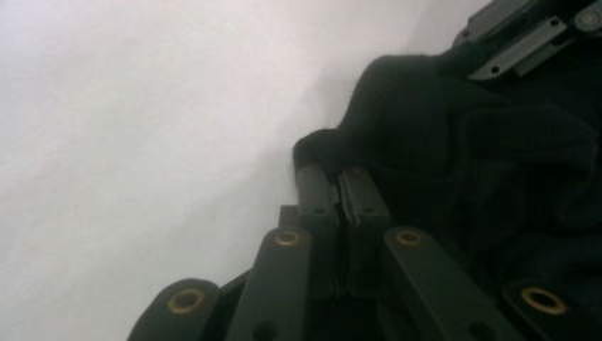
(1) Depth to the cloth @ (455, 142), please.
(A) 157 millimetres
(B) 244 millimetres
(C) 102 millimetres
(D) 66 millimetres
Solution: C
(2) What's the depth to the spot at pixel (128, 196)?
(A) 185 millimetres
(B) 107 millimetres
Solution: B
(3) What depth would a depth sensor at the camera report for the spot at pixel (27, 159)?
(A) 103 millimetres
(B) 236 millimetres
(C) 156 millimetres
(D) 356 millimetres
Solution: A
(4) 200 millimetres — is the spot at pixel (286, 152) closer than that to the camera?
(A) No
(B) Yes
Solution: B
